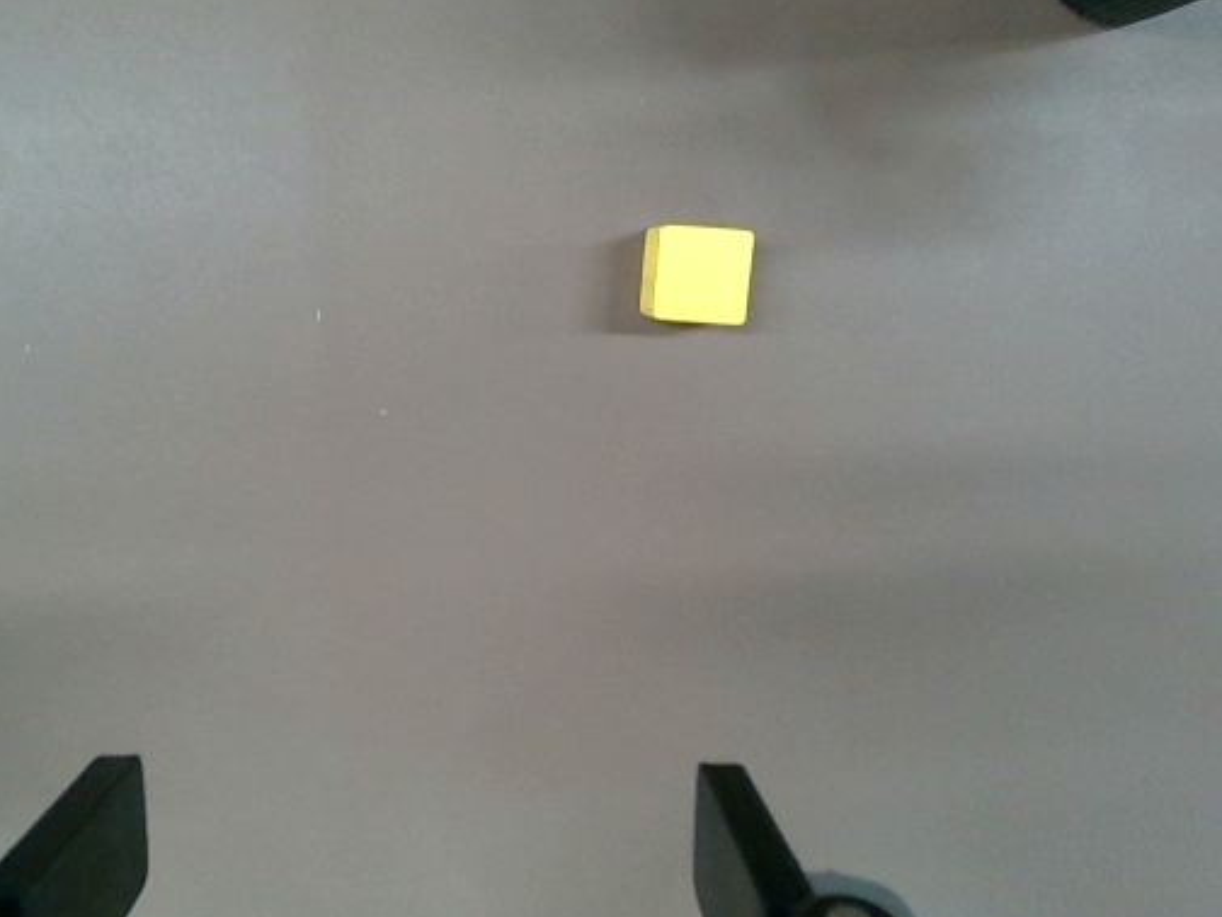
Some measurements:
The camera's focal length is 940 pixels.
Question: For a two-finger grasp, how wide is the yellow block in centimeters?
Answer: about 5.6 centimetres

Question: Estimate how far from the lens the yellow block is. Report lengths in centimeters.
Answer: about 49.2 centimetres

